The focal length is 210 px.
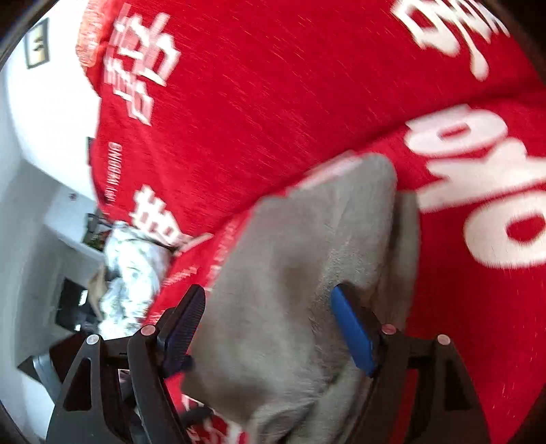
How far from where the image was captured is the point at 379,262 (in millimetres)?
118

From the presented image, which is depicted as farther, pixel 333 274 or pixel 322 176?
pixel 322 176

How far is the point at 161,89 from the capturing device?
9.95 inches

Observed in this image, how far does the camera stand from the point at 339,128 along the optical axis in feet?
0.733

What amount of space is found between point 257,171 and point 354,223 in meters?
0.218

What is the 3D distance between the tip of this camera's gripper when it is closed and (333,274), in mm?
43

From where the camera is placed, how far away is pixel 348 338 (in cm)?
8.5

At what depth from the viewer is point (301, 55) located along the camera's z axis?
15.9 centimetres

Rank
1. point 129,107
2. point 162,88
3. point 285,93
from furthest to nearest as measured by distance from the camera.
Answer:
point 129,107, point 162,88, point 285,93

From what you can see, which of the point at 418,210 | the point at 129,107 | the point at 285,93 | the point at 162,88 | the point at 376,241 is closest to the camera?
the point at 376,241

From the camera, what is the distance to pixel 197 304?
0.334ft

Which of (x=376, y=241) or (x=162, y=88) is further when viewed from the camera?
(x=162, y=88)

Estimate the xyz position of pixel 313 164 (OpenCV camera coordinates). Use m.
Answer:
(0.068, -0.102, 0.296)

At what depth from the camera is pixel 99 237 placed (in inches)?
89.93

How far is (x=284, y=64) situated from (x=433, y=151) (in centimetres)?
18.5

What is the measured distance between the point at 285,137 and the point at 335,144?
6.7 cm

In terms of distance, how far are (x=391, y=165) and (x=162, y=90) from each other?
0.347 meters

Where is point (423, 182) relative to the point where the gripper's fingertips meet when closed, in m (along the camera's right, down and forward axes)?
(0.146, -0.085, 0.026)

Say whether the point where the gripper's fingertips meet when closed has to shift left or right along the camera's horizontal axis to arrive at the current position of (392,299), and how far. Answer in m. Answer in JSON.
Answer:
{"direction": "right", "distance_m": 0.086}

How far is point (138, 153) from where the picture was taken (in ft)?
1.478

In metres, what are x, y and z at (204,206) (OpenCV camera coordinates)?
(-0.141, -0.059, 0.449)

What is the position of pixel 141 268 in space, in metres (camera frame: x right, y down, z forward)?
(-0.478, 0.132, 0.683)

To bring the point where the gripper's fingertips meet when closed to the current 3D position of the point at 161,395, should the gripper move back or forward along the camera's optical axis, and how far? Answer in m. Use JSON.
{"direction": "back", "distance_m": 0.088}

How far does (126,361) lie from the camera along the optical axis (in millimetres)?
58

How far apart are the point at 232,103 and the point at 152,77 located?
0.571 ft

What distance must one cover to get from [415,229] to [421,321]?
70mm
